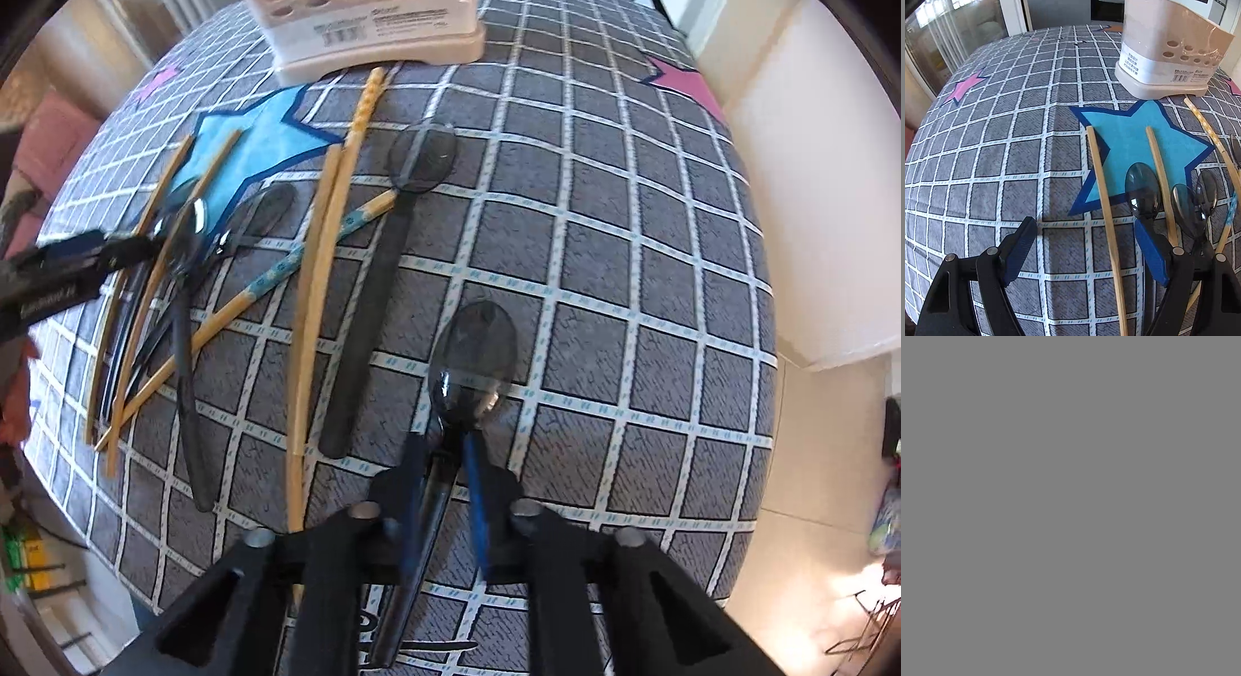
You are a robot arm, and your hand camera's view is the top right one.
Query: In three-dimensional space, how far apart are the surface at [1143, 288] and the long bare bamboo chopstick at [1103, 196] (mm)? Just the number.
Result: 85
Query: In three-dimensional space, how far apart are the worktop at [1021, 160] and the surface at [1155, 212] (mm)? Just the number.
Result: 127
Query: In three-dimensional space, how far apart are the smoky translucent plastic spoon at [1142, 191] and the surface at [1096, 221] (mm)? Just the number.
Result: 44
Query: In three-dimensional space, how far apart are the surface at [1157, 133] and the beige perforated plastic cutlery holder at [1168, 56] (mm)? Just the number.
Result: 89
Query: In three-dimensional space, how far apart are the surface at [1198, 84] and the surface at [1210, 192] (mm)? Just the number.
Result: 158
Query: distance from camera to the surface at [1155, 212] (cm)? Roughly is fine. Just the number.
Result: 11
